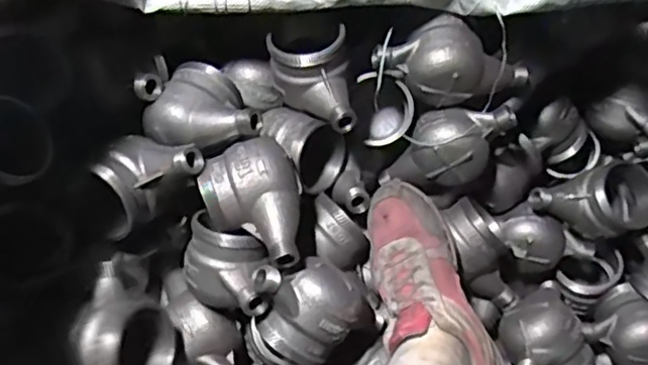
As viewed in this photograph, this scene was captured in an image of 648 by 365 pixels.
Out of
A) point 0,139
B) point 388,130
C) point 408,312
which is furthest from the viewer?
point 388,130

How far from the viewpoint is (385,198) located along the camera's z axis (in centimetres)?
64.6

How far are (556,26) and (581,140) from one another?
0.695 feet

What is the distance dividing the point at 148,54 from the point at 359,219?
0.272 meters

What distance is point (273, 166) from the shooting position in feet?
1.862

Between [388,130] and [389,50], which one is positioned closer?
[389,50]

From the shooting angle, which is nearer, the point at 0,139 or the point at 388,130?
the point at 0,139

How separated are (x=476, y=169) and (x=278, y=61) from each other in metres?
0.235

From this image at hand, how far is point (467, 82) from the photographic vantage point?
643 millimetres

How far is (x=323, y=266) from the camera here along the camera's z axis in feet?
1.909

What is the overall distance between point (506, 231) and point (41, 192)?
1.631 feet

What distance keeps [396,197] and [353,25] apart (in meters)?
0.183

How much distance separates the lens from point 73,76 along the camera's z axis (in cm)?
59.3

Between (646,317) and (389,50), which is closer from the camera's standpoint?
(389,50)

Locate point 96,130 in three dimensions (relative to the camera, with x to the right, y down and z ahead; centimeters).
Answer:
(-21.4, -4.9, 60.2)

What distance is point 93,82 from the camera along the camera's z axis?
23.84 inches

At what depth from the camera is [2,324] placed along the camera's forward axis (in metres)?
0.560

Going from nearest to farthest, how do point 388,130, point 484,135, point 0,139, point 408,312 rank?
1. point 0,139
2. point 408,312
3. point 484,135
4. point 388,130

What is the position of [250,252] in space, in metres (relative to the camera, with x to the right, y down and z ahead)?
(-0.066, 0.063, 0.580)

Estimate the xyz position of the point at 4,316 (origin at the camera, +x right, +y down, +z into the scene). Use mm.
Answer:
(-279, 117, 559)

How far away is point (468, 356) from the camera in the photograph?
1.948ft

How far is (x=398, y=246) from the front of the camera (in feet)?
2.069

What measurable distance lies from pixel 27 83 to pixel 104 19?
10.7cm
